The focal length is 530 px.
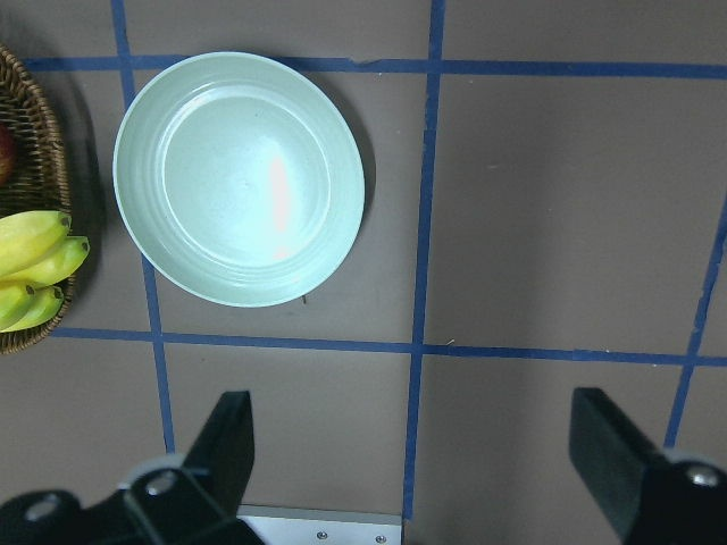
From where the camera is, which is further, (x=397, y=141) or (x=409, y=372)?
(x=409, y=372)

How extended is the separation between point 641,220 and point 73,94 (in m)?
0.465

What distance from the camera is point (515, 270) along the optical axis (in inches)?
17.58

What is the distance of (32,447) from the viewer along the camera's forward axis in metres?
0.543

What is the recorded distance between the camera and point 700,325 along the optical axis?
45.2 cm

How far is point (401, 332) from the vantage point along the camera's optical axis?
47.2 cm

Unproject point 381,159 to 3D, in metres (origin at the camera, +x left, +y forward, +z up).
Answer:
(-0.006, 0.423, 0.089)

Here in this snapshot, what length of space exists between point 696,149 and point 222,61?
364mm

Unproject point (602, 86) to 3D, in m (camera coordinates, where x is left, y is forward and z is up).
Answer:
(-0.171, 0.395, 0.137)

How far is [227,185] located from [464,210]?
19.3 cm

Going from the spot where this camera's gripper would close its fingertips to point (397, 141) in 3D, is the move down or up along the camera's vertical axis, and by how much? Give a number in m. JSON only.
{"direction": "up", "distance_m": 0.141}

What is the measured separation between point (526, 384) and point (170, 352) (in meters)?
0.328

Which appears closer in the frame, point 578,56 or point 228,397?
point 228,397

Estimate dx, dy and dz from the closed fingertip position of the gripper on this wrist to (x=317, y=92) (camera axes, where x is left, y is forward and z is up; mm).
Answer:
(52, 228, 169)

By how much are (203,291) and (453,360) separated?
0.226m

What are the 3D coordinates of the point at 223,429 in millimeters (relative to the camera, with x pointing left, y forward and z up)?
(34, 120, -36)

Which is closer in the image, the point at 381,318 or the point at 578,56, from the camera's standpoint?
the point at 578,56

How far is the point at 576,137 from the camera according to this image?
409mm

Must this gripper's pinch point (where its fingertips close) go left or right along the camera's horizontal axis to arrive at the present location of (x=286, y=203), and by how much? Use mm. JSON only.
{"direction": "left", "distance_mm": 82}

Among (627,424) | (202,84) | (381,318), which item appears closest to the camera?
(627,424)

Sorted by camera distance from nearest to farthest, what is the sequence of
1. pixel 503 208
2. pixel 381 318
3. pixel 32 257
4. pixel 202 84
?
pixel 32 257 → pixel 202 84 → pixel 503 208 → pixel 381 318

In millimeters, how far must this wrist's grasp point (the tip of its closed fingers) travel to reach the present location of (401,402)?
348

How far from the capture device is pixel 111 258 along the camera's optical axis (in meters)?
0.466

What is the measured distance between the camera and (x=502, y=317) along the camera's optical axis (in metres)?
0.461

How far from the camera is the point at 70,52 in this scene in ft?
1.352

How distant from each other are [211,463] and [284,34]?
36.3 centimetres

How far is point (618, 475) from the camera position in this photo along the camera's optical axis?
116mm
